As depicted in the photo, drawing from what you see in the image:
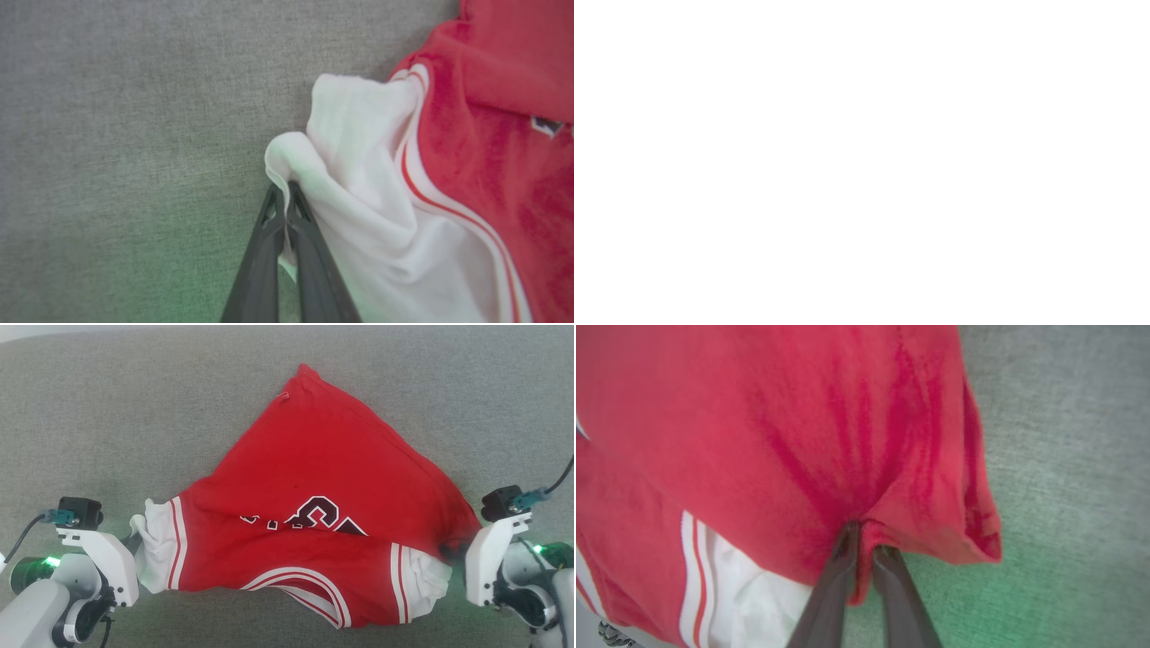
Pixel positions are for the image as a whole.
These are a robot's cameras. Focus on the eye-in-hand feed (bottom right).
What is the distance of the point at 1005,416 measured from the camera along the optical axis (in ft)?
0.23

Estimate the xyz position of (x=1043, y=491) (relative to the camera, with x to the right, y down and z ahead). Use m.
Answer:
(0.056, 0.002, 0.070)

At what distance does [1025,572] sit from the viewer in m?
0.07

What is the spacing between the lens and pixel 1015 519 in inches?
2.86

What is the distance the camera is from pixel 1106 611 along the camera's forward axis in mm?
71

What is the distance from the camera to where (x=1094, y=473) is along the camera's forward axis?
0.219 ft

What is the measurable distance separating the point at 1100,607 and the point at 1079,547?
22 millimetres

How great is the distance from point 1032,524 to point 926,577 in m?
0.04

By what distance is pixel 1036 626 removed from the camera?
7.7 centimetres

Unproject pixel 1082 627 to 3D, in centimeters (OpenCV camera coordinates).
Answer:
(7.4, 4.7, 7.4)

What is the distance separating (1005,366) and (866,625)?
0.11 m

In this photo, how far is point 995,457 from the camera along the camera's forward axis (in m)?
0.07

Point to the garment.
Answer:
(796, 413)

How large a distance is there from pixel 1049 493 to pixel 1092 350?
0.04m

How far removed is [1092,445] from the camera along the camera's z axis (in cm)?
6.6
